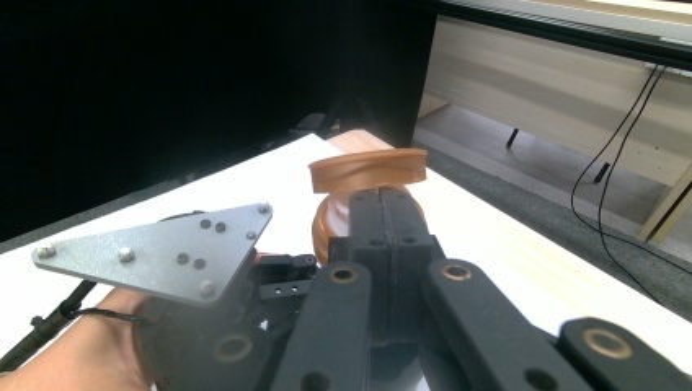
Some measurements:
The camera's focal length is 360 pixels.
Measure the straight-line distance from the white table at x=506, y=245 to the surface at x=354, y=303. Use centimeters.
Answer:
42.8 centimeters
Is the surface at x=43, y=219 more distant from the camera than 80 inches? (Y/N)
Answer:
N
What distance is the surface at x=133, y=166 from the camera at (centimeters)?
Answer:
99.1 centimeters
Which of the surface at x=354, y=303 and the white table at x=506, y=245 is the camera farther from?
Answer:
the white table at x=506, y=245
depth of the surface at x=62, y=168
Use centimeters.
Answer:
88.5 centimeters
